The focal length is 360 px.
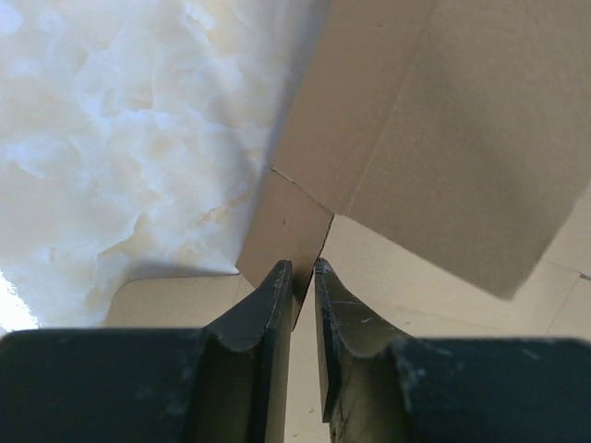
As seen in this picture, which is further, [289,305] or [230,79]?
[230,79]

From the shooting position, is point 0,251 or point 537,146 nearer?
point 537,146

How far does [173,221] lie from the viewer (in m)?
0.176

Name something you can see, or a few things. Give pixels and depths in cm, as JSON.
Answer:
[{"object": "larger panel", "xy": [444, 137], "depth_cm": 11.2}]

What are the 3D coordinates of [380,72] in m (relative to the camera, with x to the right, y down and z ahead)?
(0.027, -0.051, 0.122)

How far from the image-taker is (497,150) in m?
0.110

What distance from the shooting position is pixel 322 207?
137mm

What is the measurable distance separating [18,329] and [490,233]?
20.0 cm

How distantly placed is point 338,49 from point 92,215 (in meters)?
0.129

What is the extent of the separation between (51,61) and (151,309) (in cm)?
11.8

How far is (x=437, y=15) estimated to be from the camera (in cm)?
10.8

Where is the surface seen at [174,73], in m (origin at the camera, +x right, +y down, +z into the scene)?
(-0.058, -0.069, 0.165)

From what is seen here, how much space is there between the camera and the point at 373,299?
0.223 metres

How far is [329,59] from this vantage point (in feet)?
0.479

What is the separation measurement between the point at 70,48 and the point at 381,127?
0.439 feet

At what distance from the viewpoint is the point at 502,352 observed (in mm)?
33

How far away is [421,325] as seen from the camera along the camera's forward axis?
24.1 cm

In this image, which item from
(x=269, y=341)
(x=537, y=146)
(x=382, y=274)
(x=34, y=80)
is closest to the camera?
(x=269, y=341)
